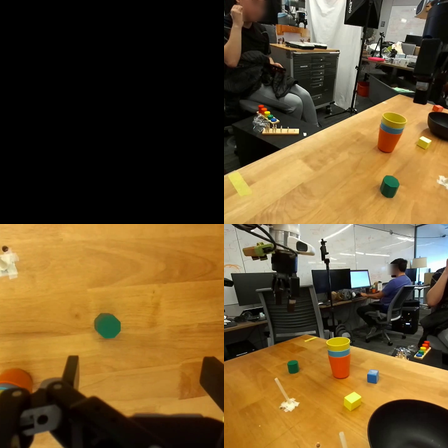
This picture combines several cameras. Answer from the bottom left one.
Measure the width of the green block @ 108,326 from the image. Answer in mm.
45mm
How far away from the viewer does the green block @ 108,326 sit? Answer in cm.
36.1cm
